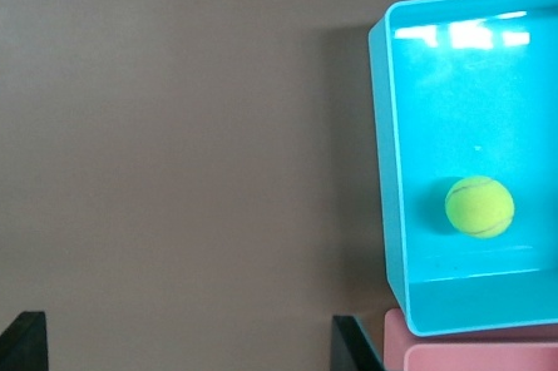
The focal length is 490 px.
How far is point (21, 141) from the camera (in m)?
0.560
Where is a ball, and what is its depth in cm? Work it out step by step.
Location: (479, 206)
Edge pixels: (479, 176), (479, 238)
Size in the image = 238 − 176 = 62 px
True size ≈ 6.5 cm
Distance from the camera = focal length × true size / size in the image = 490 × 6.5 / 62 = 51.4 cm
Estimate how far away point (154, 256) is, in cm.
57.2
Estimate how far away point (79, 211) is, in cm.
56.8
